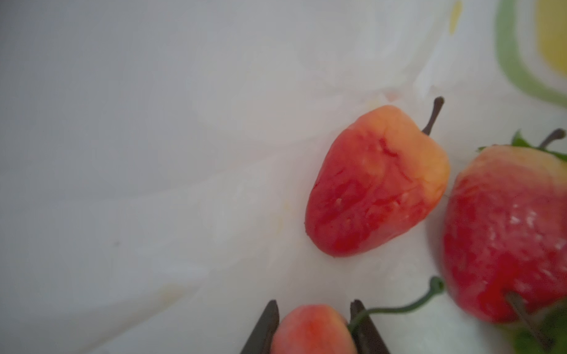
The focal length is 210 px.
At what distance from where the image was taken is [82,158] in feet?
0.580

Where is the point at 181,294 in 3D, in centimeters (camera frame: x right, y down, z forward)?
(-5.7, 6.2, 11.9)

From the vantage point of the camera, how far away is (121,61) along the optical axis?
0.218 m

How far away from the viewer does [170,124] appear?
0.178 meters

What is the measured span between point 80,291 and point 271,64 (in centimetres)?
20.0

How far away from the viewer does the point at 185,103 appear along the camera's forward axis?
186 mm

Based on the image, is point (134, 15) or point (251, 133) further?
point (134, 15)

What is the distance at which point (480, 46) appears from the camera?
16.3cm

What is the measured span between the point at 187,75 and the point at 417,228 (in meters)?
0.216

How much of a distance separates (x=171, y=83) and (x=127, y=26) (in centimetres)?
9.8

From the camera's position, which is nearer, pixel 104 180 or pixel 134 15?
pixel 104 180

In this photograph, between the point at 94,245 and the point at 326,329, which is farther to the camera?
the point at 94,245

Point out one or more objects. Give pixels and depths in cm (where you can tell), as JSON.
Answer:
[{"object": "glossy strawberry", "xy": [515, 235]}, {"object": "small pinkish-red cherry", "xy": [313, 334], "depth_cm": 6.3}]

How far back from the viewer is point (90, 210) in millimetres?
154

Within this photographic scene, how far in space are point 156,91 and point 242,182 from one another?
12.2 centimetres

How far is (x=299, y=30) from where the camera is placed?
0.202 meters

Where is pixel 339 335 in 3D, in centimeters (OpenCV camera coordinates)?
(1.9, 4.9, 6.4)

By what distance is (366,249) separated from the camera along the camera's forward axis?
0.098m
